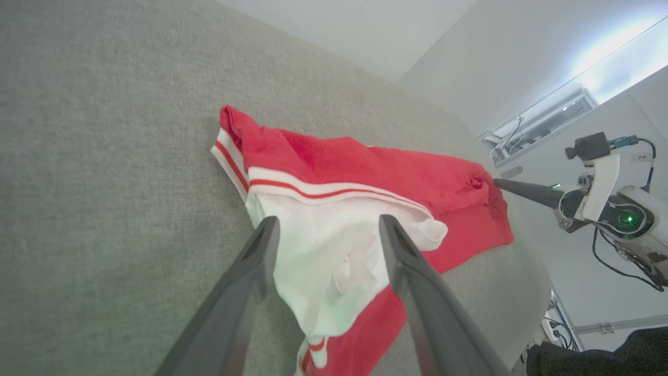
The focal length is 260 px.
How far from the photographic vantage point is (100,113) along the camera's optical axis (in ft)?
0.451

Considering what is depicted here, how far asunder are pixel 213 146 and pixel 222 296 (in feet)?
0.362

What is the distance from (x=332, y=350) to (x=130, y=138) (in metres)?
0.163

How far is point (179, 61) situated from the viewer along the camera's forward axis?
0.187m

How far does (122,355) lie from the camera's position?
0.330 ft

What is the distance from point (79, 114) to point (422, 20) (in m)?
0.709

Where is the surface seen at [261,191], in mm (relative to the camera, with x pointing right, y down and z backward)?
(-38, 7, -136)

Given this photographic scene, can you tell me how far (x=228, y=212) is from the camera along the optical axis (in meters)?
0.154

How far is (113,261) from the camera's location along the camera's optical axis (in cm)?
11.2

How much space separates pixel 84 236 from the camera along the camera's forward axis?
0.110 metres

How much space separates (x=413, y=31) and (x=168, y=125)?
674 mm

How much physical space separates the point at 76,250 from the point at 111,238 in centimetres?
1.3

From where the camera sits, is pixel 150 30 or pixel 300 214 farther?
pixel 150 30

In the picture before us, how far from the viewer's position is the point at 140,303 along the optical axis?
4.40 inches

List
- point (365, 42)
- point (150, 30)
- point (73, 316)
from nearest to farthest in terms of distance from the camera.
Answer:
point (73, 316) < point (150, 30) < point (365, 42)

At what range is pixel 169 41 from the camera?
0.635ft

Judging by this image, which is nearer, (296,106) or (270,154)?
(270,154)

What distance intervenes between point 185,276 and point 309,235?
2.58 inches

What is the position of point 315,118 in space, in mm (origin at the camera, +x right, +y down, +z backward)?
(-16, -59, -250)

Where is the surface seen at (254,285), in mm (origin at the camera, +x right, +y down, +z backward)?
(-23, 31, -75)

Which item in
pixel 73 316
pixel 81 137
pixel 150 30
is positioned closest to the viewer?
pixel 73 316

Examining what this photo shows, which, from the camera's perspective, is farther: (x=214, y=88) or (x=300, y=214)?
(x=214, y=88)

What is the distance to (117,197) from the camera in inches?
4.88
